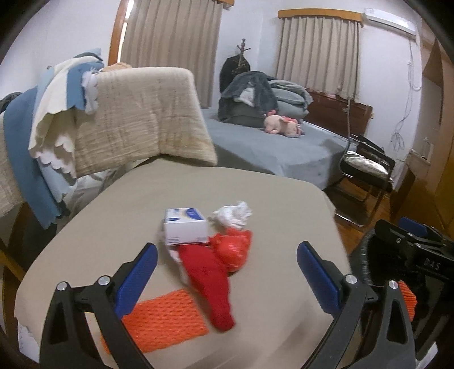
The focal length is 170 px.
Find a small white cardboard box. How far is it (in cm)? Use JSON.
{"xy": [186, 227], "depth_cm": 21.4}
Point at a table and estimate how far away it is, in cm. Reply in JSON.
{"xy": [255, 193], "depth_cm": 42.6}
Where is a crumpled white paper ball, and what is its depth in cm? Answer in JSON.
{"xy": [234, 214], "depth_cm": 30.6}
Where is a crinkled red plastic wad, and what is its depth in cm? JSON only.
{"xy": [234, 250], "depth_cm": 21.9}
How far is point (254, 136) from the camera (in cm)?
108.5
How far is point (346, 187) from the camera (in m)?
1.662
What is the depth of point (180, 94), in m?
0.424
